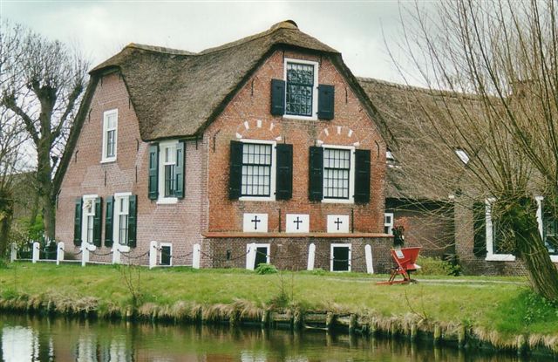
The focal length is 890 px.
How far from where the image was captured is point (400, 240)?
31.2 m

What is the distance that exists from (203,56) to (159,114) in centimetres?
322

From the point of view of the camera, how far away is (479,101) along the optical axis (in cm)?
1588

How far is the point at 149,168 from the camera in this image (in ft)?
96.2

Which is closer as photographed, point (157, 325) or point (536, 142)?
point (536, 142)

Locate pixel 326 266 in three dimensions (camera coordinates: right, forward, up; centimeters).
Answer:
(153, 2850, -275)

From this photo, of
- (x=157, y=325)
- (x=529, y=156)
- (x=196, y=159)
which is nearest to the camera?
(x=529, y=156)

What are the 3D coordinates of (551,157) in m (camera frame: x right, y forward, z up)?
(4.73, 15.38, 0.41)

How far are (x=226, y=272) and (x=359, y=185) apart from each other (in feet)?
23.9

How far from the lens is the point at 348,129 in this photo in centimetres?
2988

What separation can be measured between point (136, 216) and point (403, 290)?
43.7ft

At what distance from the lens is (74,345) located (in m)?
16.8

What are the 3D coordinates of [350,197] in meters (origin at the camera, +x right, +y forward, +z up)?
(2.41, 29.73, -0.56)

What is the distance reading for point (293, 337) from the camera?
18047 millimetres

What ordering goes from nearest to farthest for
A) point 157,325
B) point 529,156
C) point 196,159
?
point 529,156
point 157,325
point 196,159

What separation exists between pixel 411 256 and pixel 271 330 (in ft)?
12.1

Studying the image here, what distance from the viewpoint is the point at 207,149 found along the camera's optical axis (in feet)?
88.9

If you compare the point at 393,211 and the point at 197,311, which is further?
the point at 393,211

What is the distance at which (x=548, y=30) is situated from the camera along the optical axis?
580 inches

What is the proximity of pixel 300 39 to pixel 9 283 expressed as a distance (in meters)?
12.0

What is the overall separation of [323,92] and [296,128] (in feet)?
5.36

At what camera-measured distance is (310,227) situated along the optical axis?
2886 centimetres

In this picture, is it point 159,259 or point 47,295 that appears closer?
point 47,295
